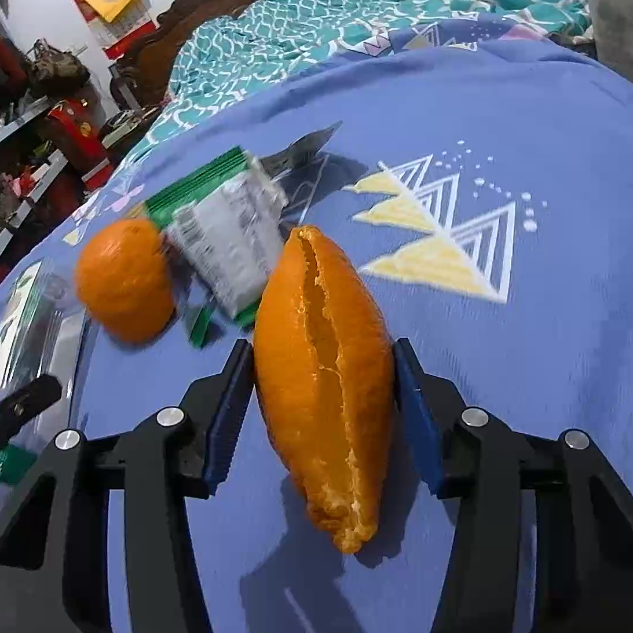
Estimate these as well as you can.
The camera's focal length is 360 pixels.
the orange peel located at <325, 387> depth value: 9.4 cm
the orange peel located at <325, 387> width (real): 4.2 cm
